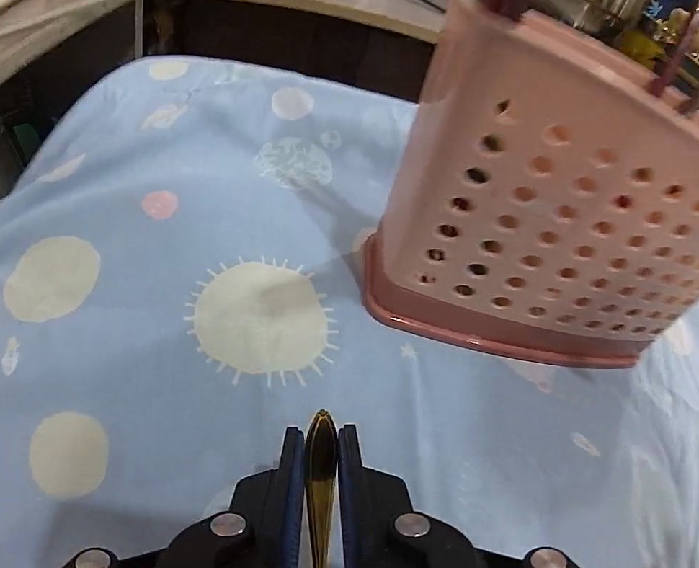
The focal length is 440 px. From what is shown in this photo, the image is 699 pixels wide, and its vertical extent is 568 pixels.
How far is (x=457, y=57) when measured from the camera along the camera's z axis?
0.128 metres

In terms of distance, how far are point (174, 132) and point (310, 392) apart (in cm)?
19.3

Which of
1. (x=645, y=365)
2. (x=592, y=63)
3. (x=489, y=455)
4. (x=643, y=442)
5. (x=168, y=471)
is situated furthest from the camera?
(x=645, y=365)

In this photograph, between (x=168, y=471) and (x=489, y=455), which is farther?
(x=489, y=455)

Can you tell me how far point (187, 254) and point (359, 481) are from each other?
155 mm

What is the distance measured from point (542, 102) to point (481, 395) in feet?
0.437

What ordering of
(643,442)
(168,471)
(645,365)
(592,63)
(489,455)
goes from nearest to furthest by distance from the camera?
1. (592,63)
2. (168,471)
3. (489,455)
4. (643,442)
5. (645,365)

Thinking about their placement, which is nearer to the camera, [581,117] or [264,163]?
[581,117]

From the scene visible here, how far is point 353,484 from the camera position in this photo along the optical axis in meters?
0.090

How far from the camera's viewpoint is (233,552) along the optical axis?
0.066m

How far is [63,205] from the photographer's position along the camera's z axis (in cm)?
20.7

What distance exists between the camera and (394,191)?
0.685 feet

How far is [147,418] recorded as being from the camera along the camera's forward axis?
15.3 cm

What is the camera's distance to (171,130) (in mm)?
262

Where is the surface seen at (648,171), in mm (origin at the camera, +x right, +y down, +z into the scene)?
(109, -43, 131)

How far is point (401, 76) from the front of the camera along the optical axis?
0.610 m

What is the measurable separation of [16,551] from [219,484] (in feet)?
0.283

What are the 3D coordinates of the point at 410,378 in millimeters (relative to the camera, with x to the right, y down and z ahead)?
(28, 42, 197)

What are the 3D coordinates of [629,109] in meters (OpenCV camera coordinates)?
(0.091, -0.058, 0.114)

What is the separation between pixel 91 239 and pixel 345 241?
136mm

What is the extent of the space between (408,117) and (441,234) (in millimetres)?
177

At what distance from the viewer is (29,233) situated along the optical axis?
7.51 inches

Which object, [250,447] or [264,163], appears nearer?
[250,447]
